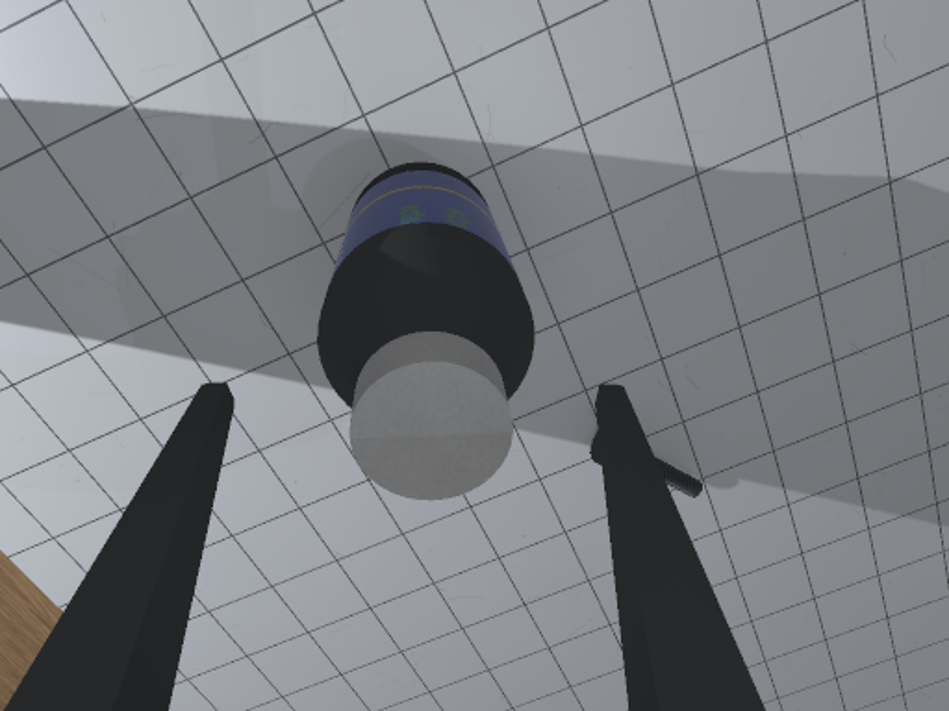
How far should the end effector advance along its axis to be level with pixel x=742, y=347 in m? Just the number. -> 0.10
left or right of the gripper, pixel x=812, y=226? -> right
fingers to the bottle how far
I need it in m. Just the number. -> 0.01
Whether pixel x=742, y=347 is to the gripper's right. Write 1 for yes and 0 for no. -> 1
How far forward along the gripper's axis does pixel x=186, y=130 sit relative to the gripper's fingertips in m? Just the number. -> 0.12
What forward advance puts the fingertips level with pixel x=812, y=226 in m? Just the number. -> 0.12
